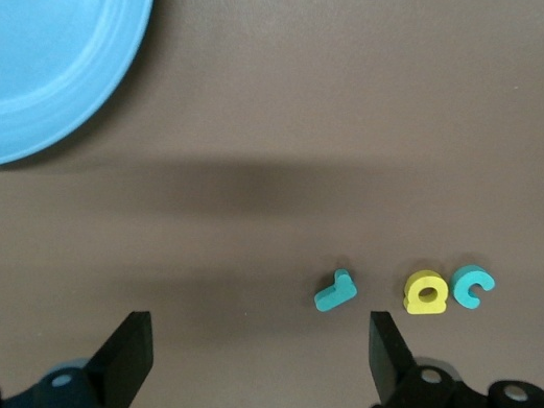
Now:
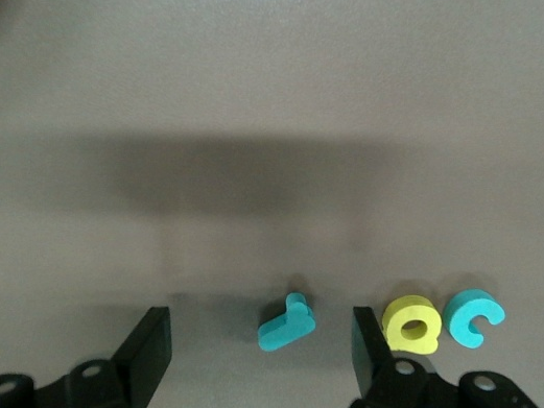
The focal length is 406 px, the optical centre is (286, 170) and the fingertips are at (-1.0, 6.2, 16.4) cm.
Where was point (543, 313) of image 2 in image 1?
[524, 282]
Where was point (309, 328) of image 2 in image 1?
[352, 293]
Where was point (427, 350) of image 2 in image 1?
[438, 310]
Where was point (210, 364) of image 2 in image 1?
[279, 323]
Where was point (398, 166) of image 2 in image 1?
[411, 176]
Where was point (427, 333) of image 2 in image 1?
[438, 297]
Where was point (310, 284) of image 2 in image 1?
[352, 262]
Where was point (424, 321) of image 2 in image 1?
[435, 288]
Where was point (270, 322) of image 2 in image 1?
[323, 290]
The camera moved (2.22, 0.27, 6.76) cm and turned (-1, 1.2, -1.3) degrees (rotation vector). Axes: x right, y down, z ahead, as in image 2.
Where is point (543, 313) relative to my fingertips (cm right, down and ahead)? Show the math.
In image 1: (524, 282)
Lens distortion: small
Corrected for the turn = (524, 282) rotated by (1, -1.2, 1.3) degrees = (509, 278)
Shift in y = 278 - 313 = -35 px
Pixels from centre = 278 - 170 = 108 px
Depth = (focal length * move down - pixels from centre * move ahead) / shift = (406 * 0.27 - 108 * 6.76) / (-35) = (109.62 - 730.08) / (-35) = -620.46 / (-35) = 17.7 cm
Right of the camera ~ 11.4 cm
Down from the camera ~ 6.3 cm
Offset = (right, down, depth) - fingertips = (11.4, 6.3, 17.7) - (-1.0, 6.2, 16.4) = (12.4, 0.1, 1.3) cm
If I closed now, would that point be between the fingertips? no
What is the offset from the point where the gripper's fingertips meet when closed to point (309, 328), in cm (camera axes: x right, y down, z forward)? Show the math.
In image 1: (352, 293)
Lens distortion: small
Corrected for the turn = (352, 293) rotated by (1, -1.2, 1.3) degrees = (340, 286)
Shift in y = 286 - 328 = -42 px
Pixels from centre = 286 - 170 = 116 px
Depth = (focal length * move down - pixels from centre * move ahead) / shift = (406 * 0.27 - 116 * 6.76) / (-42) = (109.62 - 784.16) / (-42) = -674.54 / (-42) = 16.1 cm
Right of the camera = (x - centre x) * depth / focal length = (309 - 286) * 16.1 / 406 = 0.9 cm
Down from the camera = (y - centre y) * depth / focal length = (328 - 170) * 16.1 / 406 = 6.3 cm
Offset = (right, down, depth) - fingertips = (0.9, 6.3, 16.1) - (-1.0, 6.2, 16.4) = (1.9, 0.1, -0.3) cm
If I closed now, would that point be between the fingertips? yes
